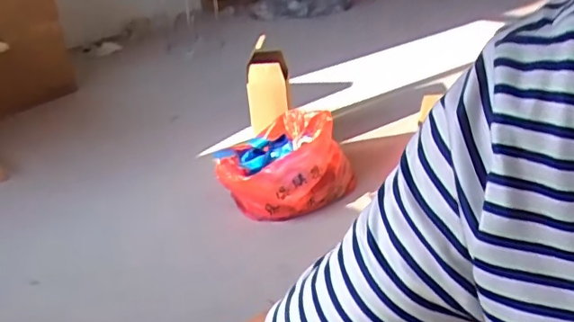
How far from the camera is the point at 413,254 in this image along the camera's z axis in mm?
254

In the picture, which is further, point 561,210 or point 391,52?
point 391,52

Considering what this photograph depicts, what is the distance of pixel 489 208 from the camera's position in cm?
22.9

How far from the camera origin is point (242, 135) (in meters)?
2.057

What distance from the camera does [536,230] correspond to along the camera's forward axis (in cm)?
22.6

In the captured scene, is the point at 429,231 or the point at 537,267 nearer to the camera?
the point at 537,267

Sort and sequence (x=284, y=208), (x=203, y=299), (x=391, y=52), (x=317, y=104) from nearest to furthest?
(x=284, y=208) < (x=203, y=299) < (x=317, y=104) < (x=391, y=52)

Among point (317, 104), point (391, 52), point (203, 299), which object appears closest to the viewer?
point (203, 299)

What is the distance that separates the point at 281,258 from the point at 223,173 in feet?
1.064

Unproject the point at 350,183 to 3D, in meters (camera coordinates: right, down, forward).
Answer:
(0.197, 0.071, 1.742)

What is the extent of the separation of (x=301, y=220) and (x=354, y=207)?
16.0 cm

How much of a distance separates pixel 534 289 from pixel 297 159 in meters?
1.379

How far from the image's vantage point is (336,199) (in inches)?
65.86

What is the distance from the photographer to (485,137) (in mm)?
233

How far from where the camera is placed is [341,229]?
174.5cm

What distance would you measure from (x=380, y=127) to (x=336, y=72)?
1.888 ft

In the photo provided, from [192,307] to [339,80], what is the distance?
3.959 ft

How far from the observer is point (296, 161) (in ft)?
5.273

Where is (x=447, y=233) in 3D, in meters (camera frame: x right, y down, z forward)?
(0.071, 0.032, 0.248)

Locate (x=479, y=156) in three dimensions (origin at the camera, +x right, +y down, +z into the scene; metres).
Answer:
(0.081, -0.002, 0.234)

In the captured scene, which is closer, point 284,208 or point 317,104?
point 284,208

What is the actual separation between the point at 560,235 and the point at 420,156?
6.8 centimetres

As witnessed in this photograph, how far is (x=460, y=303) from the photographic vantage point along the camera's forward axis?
0.254m
